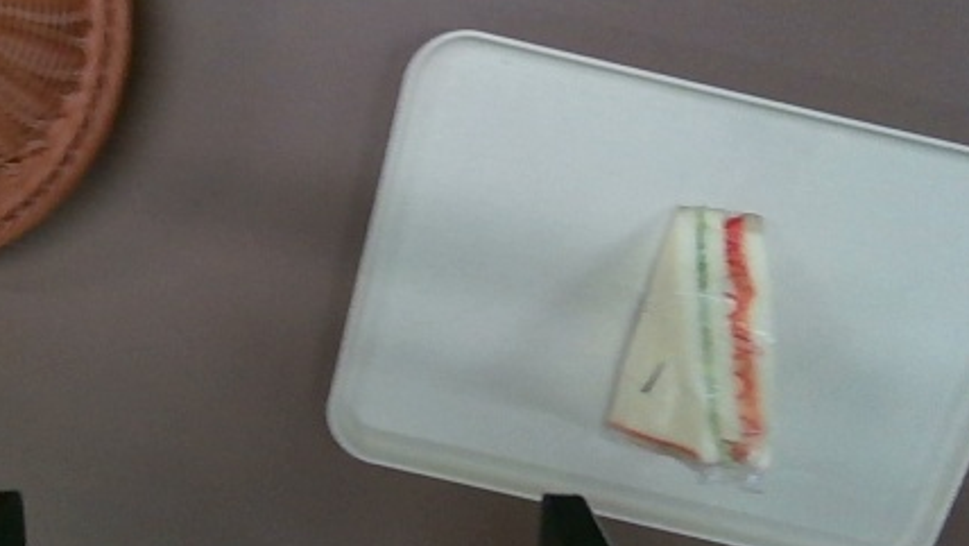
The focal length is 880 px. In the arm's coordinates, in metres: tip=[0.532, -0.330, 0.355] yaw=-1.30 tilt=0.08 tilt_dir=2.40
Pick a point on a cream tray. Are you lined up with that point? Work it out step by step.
Cream tray: at (508, 257)
Where the gripper would land: (372, 185)
Error right in the image ≈ 0.079 m
Error up in the image ≈ -0.042 m
Image right, in the arm's axes = (cos(yaw), sin(yaw)) = (cos(-1.30), sin(-1.30)) = (0.267, -0.964)
Image up, in the arm's axes = (-sin(yaw), cos(yaw)) = (0.964, 0.267)
Move = error right × image right + error up × image up = 0.079 × (0.267, -0.964) + (-0.042) × (0.964, 0.267) = (-0.019, -0.087) m
New position = tip + move = (0.532, -0.330) + (-0.019, -0.087) = (0.513, -0.417) m
Length of the move = √((-0.019)² + (-0.087)²) = 0.089 m
Lined up (within 0.02 m)? 0.089 ≥ 0.02, so no
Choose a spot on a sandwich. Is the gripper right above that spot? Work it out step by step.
Sandwich: at (702, 334)
Where the gripper would land: (372, 185)
Error right in the image ≈ 0.185 m
Error up in the image ≈ -0.080 m
Image right, in the arm's axes = (cos(yaw), sin(yaw)) = (cos(-1.30), sin(-1.30)) = (0.267, -0.964)
Image up, in the arm's axes = (-sin(yaw), cos(yaw)) = (0.964, 0.267)
Move = error right × image right + error up × image up = 0.185 × (0.267, -0.964) + (-0.080) × (0.964, 0.267) = (-0.028, -0.200) m
New position = tip + move = (0.532, -0.330) + (-0.028, -0.200) = (0.504, -0.530) m
Length of the move = √((-0.028)² + (-0.200)²) = 0.202 m
Lined up (within 0.02 m)? 0.202 ≥ 0.02, so no
